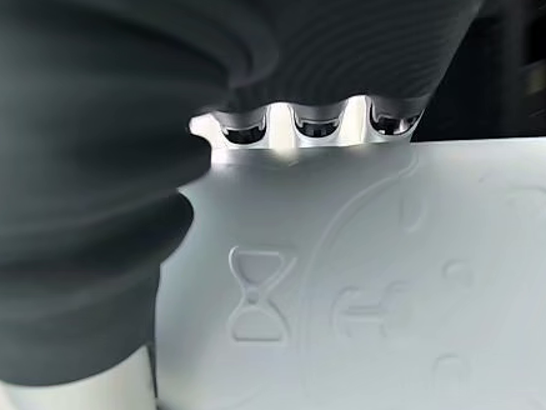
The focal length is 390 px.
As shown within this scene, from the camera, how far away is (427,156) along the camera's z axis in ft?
0.31

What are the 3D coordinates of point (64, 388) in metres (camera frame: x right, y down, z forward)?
(-0.035, 0.031, 0.066)

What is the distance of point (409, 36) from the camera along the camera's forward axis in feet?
0.23

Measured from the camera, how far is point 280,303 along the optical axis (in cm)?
9.3

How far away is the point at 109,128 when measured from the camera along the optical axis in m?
0.05

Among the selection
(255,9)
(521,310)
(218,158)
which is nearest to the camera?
(255,9)

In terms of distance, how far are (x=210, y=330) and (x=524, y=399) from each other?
7.2 centimetres

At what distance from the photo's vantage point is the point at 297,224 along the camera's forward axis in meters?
0.10

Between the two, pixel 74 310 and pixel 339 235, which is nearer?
pixel 74 310

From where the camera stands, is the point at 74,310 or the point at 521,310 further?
the point at 521,310

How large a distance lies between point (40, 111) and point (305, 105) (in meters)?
0.06

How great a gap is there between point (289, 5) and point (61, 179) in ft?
0.13

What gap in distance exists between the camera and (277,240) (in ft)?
0.32

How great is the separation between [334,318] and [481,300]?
3.3 centimetres

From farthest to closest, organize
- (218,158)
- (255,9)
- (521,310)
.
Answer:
(218,158)
(521,310)
(255,9)

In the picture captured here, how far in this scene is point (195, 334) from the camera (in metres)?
0.09

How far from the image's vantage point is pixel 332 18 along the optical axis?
0.07 m

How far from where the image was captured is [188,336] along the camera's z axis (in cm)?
9.4

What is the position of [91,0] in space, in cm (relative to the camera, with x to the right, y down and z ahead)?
(-1.8, -2.0, 4.4)

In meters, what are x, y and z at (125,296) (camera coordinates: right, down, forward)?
(-0.024, 0.015, 0.065)

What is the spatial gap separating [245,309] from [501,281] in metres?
0.06
